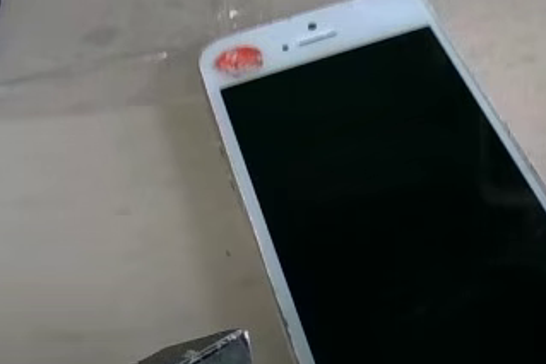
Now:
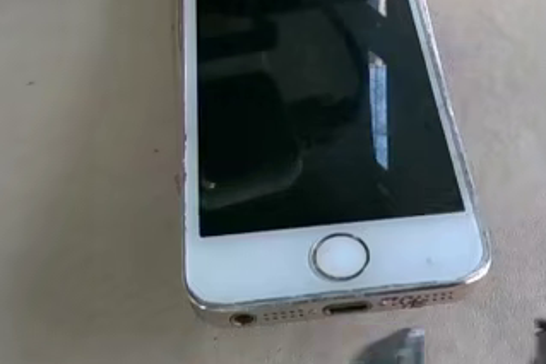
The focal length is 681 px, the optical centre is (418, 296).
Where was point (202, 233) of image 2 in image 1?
moved
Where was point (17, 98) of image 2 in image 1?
out of view
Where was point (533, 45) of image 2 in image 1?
out of view
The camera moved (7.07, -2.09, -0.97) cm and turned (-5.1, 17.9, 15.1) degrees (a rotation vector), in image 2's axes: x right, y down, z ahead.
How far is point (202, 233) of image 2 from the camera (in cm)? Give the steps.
Same point in image 1: it moved, so can't triangulate
Depth ≈ 12.5 cm
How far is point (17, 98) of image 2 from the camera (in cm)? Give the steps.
Same point in image 1: out of view, so can't triangulate
Depth ≈ 15.4 cm
